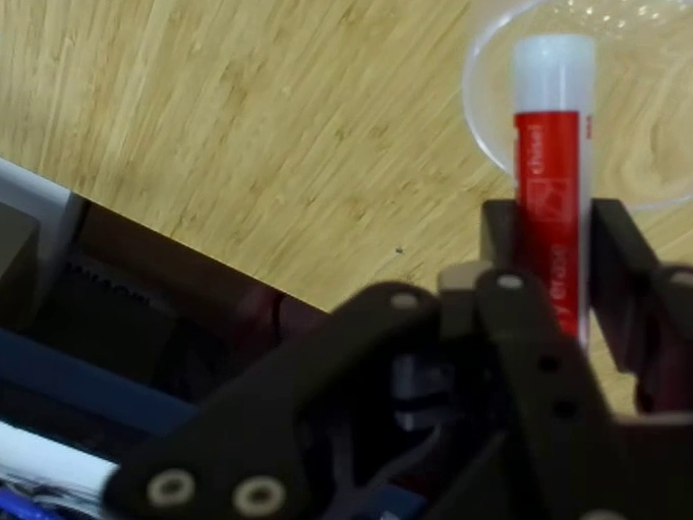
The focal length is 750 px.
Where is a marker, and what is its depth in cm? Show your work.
Location: (552, 188)
Edge pixels: (517, 189), (590, 189)
Apparent size = 590 - 517 = 73 px
True size: about 1.6 cm
Depth = focal length * true size / apparent size = 750 * 1.6 / 73 = 16.4 cm
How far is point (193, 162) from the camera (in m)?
0.486
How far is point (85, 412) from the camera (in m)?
0.611
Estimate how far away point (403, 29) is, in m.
0.365
